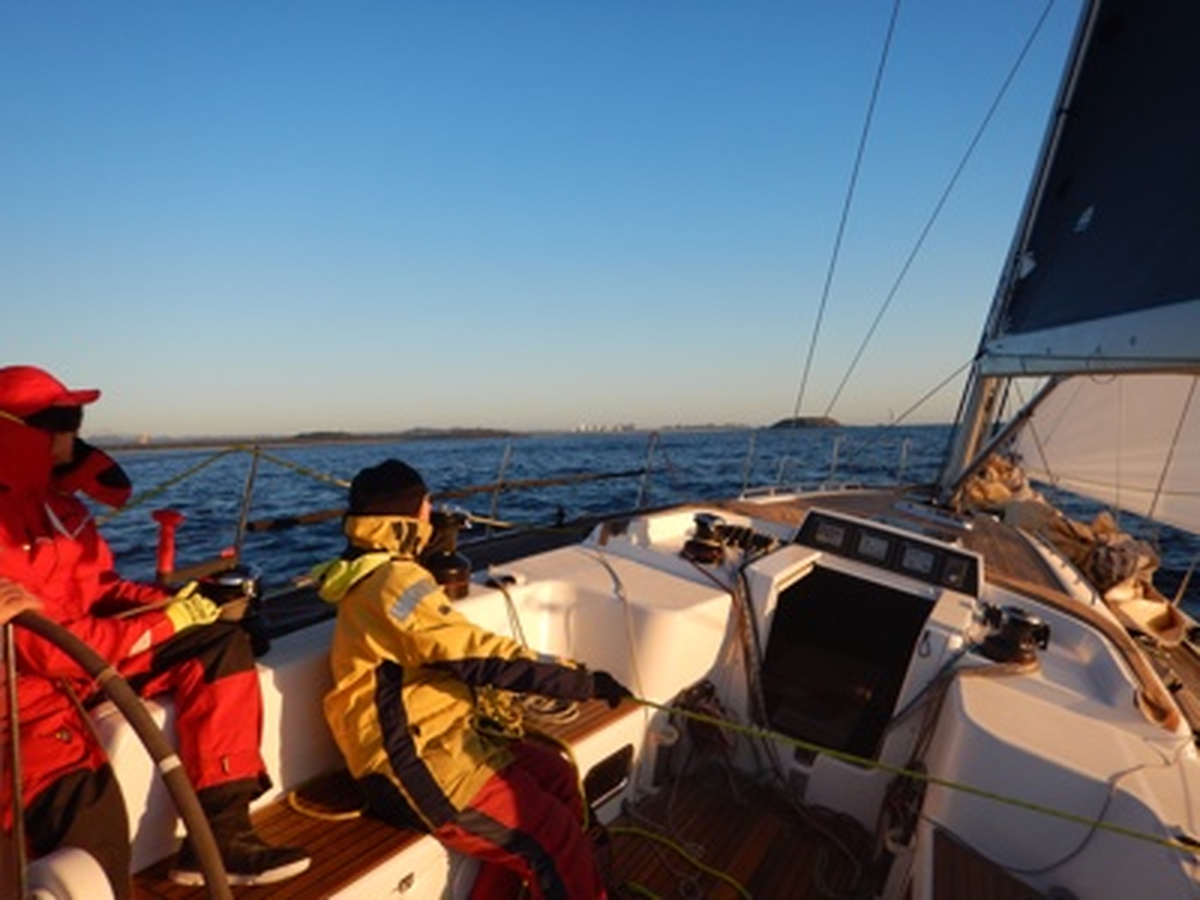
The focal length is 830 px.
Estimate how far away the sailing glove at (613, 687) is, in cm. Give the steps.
Edges: (594, 670), (628, 699)
Real size ≈ 11.6 cm
Apparent size = √((628 - 594)² + (699 - 670)²) = 45 px
Distance from the camera = focal length · real size / apparent size = 830 · 11.6 / 45 = 214.0 cm
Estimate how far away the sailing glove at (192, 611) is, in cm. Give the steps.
Edges: (173, 629), (220, 606)
Real size ≈ 10.1 cm
Apparent size = √((220 - 173)² + (629 - 606)²) = 52 px
Distance from the camera = focal length · real size / apparent size = 830 · 10.1 / 52 = 161.2 cm
